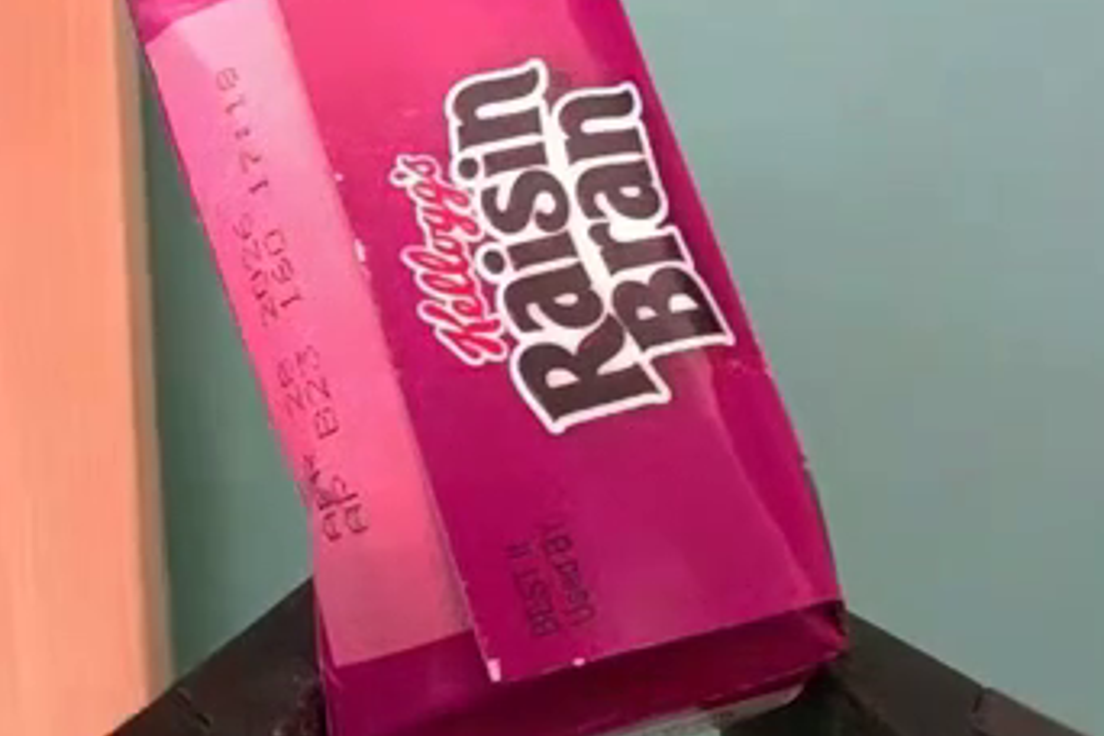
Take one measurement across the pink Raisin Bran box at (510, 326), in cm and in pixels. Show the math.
Physical size ≈ 3.6 cm
Endpoints: (267, 390), (723, 271)
Size in the image = √((723 − 267)² + (390 − 271)²) = 471 px
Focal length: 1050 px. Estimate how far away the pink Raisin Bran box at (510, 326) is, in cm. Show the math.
Depth = focal length × physical size ÷ size in the image = 1050 × 3.6 ÷ 471 = 8.0 cm
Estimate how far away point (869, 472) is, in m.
0.250
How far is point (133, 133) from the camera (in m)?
0.256
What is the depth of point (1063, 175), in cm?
24.7
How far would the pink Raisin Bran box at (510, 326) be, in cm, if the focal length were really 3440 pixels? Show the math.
Depth = focal length × physical size ÷ size in the image = 3440 × 3.6 ÷ 471 = 26.3 cm
